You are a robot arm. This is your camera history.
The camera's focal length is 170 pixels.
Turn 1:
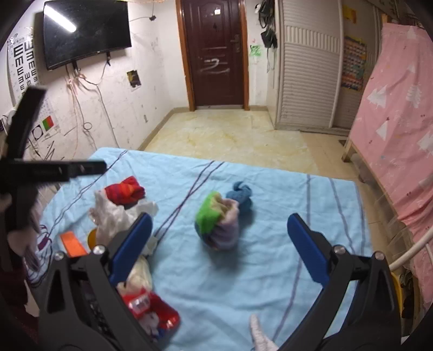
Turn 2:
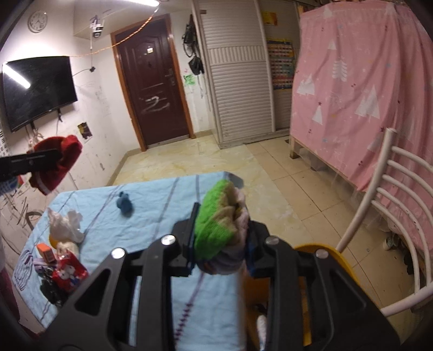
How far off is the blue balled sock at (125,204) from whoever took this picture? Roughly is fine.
1 foot
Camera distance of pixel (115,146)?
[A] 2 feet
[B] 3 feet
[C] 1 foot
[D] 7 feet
[D] 7 feet
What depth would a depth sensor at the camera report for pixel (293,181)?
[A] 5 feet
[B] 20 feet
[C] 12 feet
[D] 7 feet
[A] 5 feet
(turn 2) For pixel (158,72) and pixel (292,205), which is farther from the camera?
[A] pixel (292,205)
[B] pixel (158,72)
[B] pixel (158,72)
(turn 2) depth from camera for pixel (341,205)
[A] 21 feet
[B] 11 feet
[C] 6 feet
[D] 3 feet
[D] 3 feet
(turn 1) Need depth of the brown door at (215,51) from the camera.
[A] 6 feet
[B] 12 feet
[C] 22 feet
[A] 6 feet
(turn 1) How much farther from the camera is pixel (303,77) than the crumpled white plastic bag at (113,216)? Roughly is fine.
4 feet
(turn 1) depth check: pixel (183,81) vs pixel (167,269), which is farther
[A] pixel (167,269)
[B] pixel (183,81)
[B] pixel (183,81)
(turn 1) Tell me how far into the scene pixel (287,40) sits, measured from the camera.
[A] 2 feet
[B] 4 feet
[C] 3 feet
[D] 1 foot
[B] 4 feet
